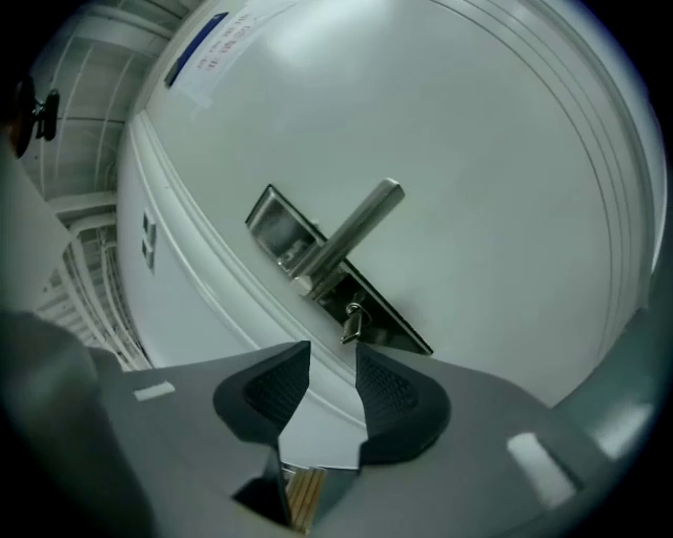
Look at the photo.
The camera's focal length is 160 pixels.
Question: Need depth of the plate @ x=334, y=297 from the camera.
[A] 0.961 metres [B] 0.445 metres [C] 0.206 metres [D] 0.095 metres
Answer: C

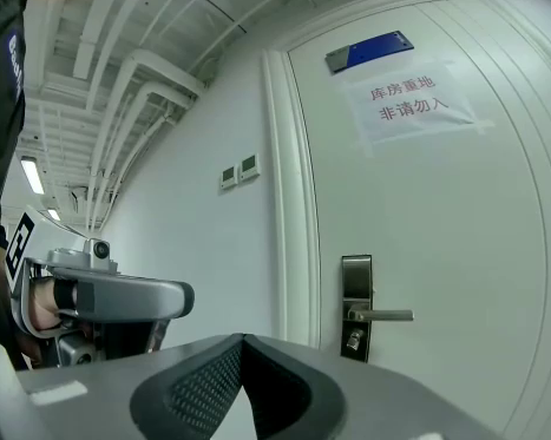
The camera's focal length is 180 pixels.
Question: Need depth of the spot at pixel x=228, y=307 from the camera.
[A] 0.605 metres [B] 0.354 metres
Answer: A

